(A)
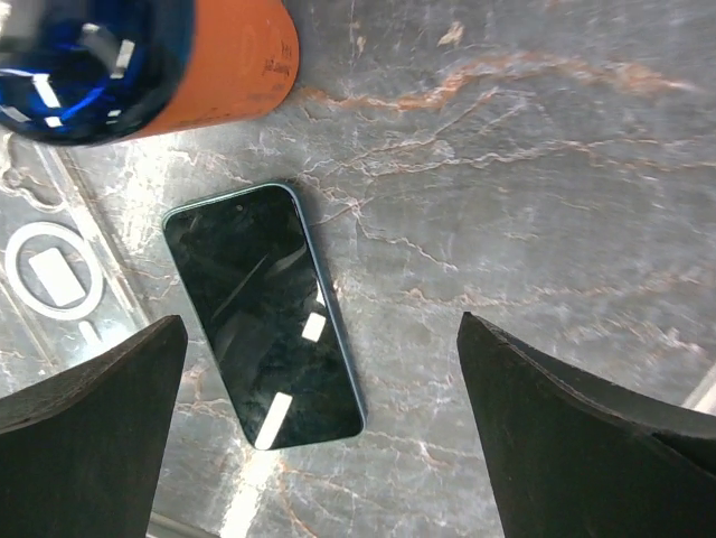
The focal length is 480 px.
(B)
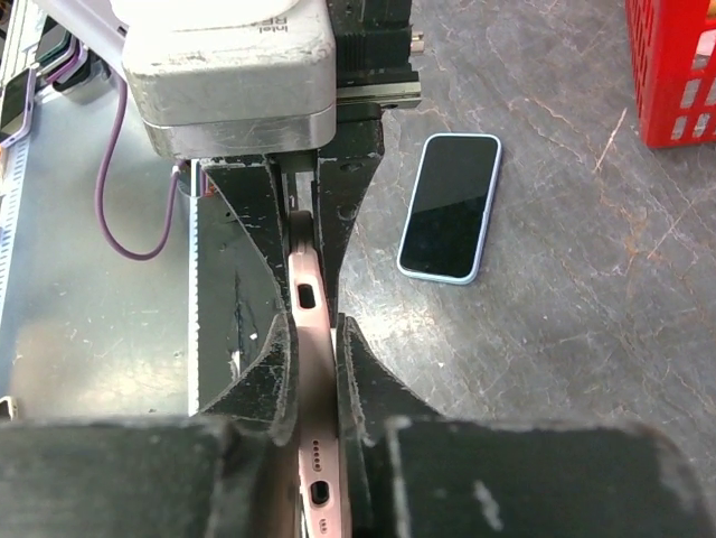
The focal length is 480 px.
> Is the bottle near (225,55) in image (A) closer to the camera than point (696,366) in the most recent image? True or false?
True.
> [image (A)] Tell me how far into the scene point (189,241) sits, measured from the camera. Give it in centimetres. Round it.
23cm.
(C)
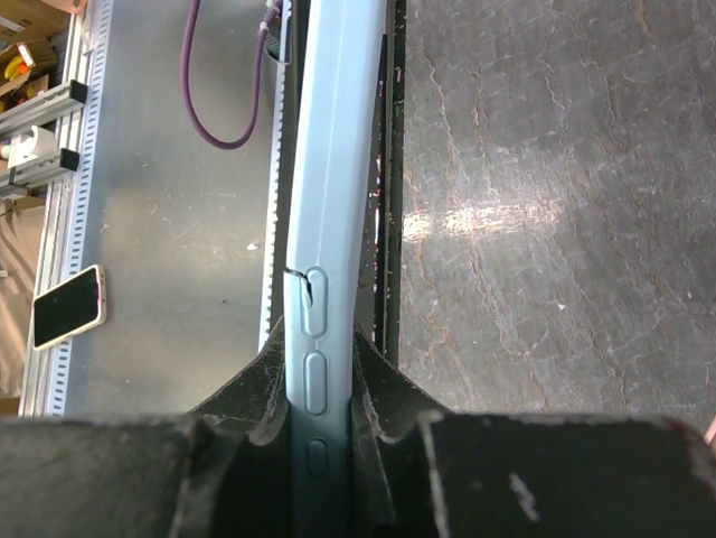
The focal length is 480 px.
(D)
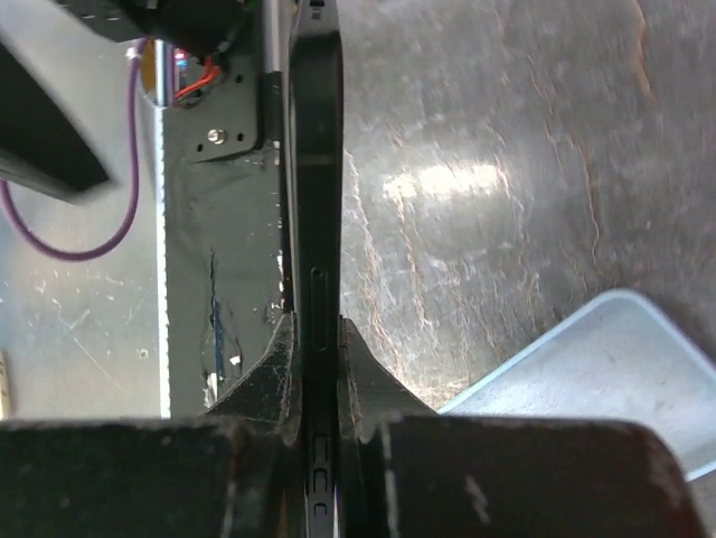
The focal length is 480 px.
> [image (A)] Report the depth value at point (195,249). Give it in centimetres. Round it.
23cm.
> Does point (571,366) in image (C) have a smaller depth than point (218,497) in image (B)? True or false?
False.
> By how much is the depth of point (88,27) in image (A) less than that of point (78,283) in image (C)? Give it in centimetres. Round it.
55cm.
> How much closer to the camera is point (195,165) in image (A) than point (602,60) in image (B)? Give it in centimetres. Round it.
25cm.
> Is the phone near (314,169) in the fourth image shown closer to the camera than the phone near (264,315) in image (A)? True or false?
True.
